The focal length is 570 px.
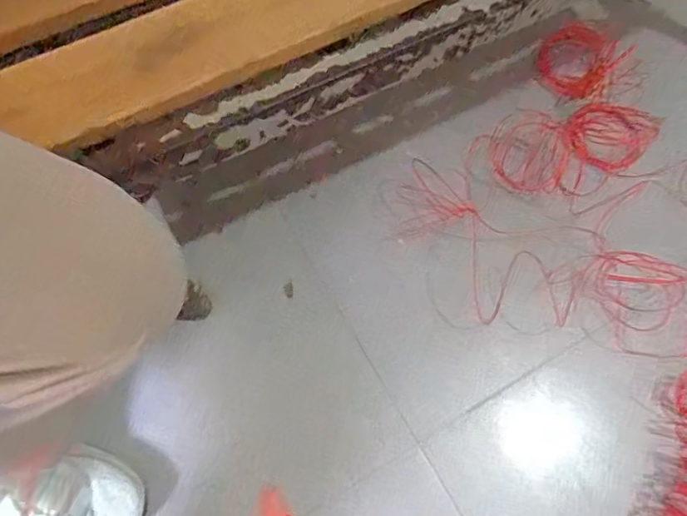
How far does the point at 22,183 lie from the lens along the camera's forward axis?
1.057 ft

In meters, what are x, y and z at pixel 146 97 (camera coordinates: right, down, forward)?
(-0.150, -0.122, 0.431)

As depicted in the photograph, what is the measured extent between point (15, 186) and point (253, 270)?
1.589 feet

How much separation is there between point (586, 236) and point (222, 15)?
581mm

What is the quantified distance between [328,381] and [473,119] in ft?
1.480

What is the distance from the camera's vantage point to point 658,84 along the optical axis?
101.1 cm

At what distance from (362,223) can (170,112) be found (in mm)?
430

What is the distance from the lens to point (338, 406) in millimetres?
762

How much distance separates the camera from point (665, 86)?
1.023m

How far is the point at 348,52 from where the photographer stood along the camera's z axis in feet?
1.506

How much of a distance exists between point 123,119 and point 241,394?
17.19 inches

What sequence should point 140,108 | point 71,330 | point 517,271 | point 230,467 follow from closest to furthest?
1. point 71,330
2. point 140,108
3. point 230,467
4. point 517,271

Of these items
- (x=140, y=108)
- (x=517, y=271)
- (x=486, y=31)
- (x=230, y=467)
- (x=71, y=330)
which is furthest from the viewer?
(x=517, y=271)

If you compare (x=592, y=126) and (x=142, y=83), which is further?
(x=592, y=126)

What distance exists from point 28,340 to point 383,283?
531 mm

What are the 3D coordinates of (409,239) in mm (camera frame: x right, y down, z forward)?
(96, -27, 825)

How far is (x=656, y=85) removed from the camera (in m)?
1.011

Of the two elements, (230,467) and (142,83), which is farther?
(230,467)

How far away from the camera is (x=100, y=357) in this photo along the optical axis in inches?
13.65

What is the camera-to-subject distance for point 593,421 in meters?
0.758

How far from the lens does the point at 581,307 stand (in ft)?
2.602

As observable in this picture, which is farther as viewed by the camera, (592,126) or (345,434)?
(592,126)

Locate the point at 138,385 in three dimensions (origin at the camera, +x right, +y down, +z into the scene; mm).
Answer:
(-268, 167, 741)
